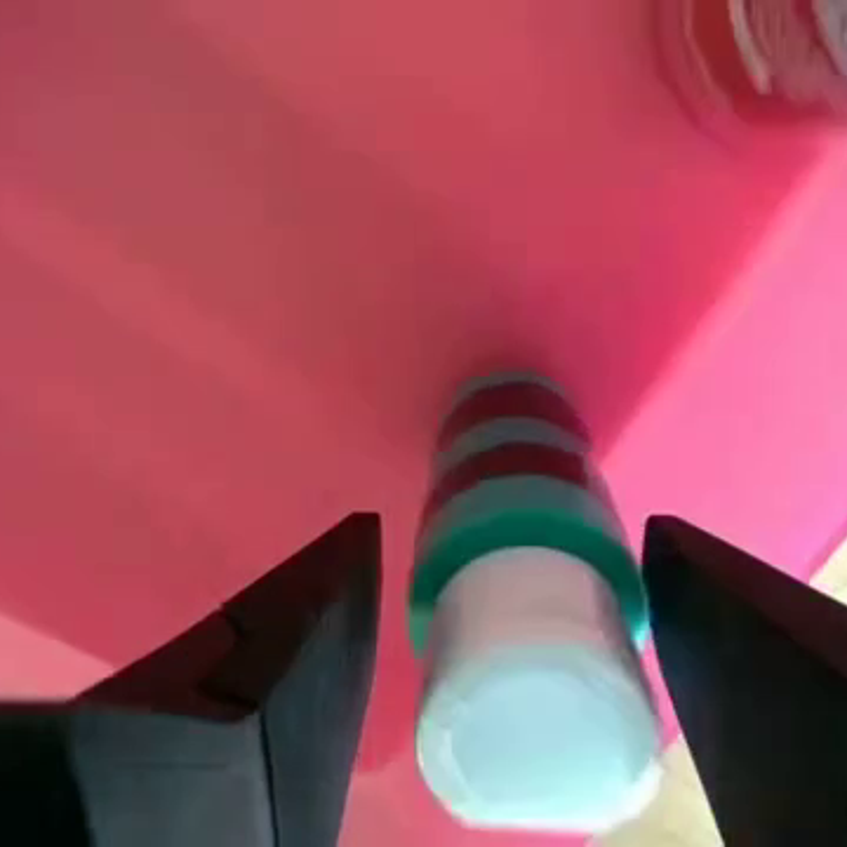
If a person carried the pink-red tray at (170, 354) to the green-banded paint bottle, would they be moving it farther from the camera or closer to the camera?

closer

Horizontally in the frame, is the hand to the right or left of the pink-red tray at (170, 354)?

right

I need the image direction: is the green-banded paint bottle up or down from the pink-red tray at (170, 354) in this shot?

down

Which direction, right or left, would a robot push the green-banded paint bottle to get it to the pink-red tray at (170, 354)?

left

